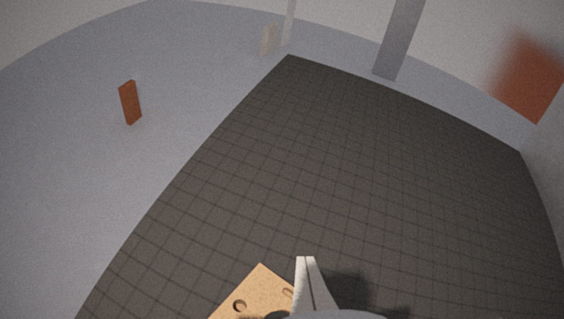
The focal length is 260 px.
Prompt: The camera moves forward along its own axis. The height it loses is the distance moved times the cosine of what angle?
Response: around 45°

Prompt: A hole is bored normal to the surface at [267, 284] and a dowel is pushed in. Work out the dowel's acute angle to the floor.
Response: around 90°

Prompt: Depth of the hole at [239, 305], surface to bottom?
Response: around 2.7 cm

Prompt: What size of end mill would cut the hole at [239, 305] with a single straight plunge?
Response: around 1.7 cm

